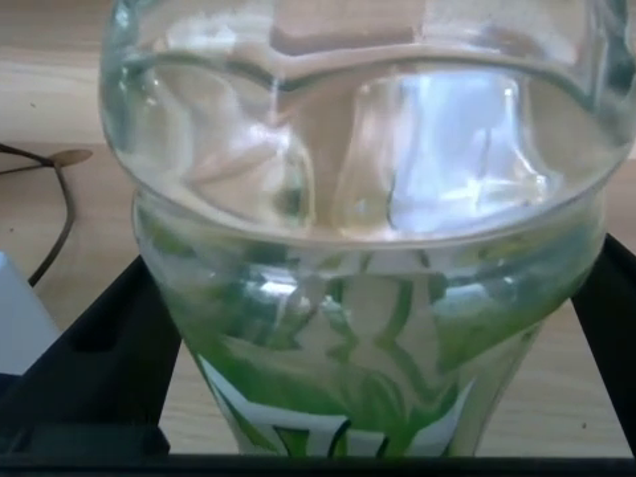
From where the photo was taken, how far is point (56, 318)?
26.9 centimetres

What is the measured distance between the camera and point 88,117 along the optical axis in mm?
488

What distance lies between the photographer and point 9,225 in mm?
356

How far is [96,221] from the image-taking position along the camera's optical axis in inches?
13.80

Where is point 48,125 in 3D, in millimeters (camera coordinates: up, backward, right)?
(125, -505, -297)

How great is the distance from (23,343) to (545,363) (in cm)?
24.4

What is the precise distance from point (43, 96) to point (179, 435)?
17.41 inches

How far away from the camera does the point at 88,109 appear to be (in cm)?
48.2

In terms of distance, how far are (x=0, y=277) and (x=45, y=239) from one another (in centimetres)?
15.7

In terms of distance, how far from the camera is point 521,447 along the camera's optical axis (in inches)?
6.80

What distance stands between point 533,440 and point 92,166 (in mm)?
429

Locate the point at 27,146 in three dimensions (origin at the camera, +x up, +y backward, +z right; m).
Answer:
(0.102, -0.506, -0.320)

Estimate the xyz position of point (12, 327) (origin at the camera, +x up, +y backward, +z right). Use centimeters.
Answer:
(-3.9, -20.2, -13.4)

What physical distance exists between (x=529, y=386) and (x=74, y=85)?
0.498 metres

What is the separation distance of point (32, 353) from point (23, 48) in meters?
0.382

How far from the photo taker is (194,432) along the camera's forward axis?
19.3 centimetres

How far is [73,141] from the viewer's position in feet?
1.667

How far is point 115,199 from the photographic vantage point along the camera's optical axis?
37.6 centimetres
